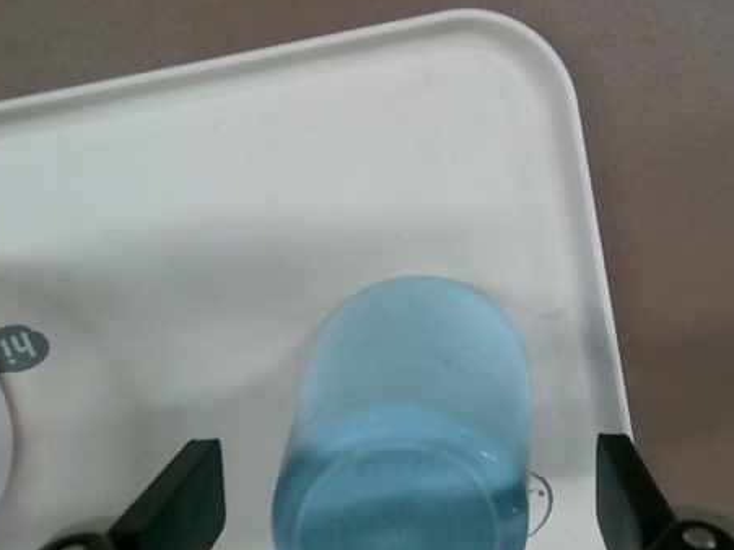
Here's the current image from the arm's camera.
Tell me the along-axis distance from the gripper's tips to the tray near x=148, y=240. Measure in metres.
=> Still 0.047 m.
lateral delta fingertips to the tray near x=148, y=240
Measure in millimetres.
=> Looks like 90 mm left.
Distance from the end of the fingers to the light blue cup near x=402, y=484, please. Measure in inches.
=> 1.5 in, roughly.
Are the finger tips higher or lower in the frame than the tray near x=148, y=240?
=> The finger tips are lower in the frame.
